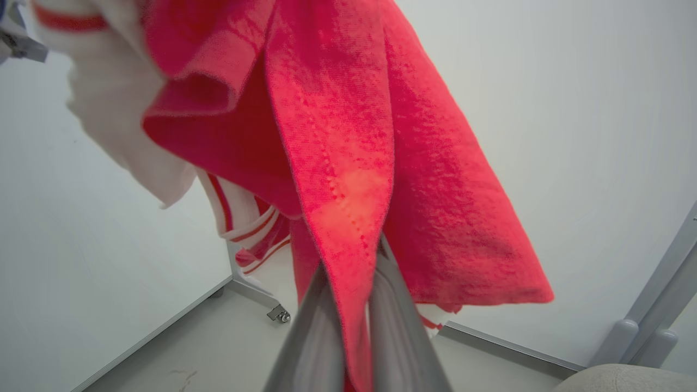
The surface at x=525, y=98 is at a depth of 47.0 cm.
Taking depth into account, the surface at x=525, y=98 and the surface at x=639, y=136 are 19.2 cm apart.
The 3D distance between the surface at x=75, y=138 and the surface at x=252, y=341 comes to 57.9 cm.
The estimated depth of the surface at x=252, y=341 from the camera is 68.4 cm.
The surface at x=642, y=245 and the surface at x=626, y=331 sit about 18.9 cm from each other.
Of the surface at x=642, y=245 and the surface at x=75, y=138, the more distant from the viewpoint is the surface at x=642, y=245.
